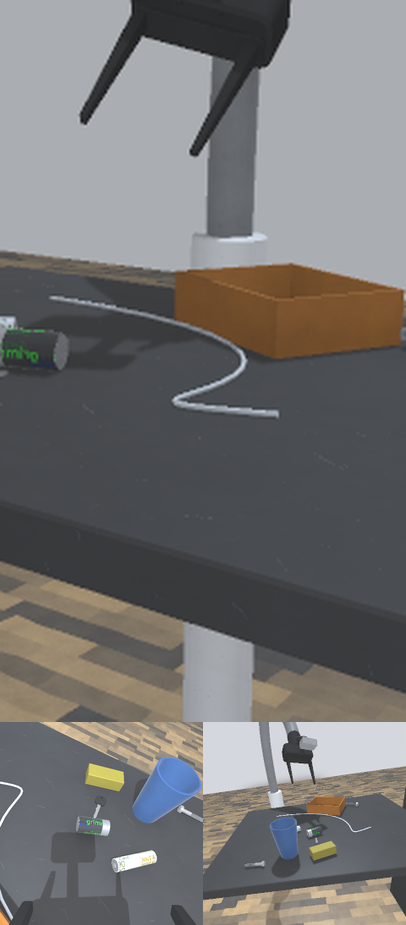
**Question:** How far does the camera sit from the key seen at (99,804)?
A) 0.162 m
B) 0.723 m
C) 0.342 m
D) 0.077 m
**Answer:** C

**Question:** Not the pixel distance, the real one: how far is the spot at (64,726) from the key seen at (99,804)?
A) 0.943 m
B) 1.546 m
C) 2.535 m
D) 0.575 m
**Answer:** B

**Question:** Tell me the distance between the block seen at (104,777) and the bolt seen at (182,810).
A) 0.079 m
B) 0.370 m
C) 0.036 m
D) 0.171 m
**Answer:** D

